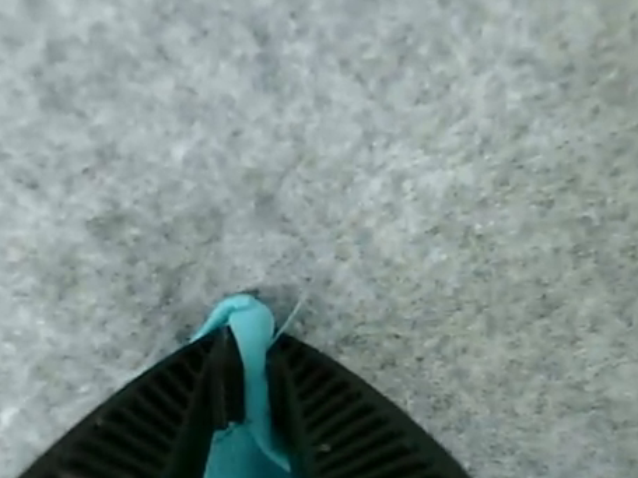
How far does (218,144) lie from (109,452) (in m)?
0.05

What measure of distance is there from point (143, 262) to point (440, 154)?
0.05 m

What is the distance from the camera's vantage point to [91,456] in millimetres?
89

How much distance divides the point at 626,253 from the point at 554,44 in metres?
0.04

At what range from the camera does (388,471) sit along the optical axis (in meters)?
0.09

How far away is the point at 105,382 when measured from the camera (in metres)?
0.12

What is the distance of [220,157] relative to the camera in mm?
104

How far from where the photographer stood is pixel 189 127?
0.10 metres

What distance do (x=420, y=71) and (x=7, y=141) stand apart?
6.6cm

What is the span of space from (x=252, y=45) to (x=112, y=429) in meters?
0.06

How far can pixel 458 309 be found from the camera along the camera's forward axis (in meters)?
0.12

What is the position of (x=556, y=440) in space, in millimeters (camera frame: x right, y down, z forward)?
(49, 42, 136)

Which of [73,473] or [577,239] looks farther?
[577,239]

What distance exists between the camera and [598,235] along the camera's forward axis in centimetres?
11.8

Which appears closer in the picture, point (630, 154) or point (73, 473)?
point (73, 473)

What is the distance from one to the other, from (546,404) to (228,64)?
0.09 metres

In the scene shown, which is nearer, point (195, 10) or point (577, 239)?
point (195, 10)

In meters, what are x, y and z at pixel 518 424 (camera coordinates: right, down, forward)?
(0.041, 0.038, 0.134)

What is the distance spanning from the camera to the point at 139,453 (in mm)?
91

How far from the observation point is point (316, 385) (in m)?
0.11

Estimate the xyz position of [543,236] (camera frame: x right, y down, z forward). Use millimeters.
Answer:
(40, 0, 117)
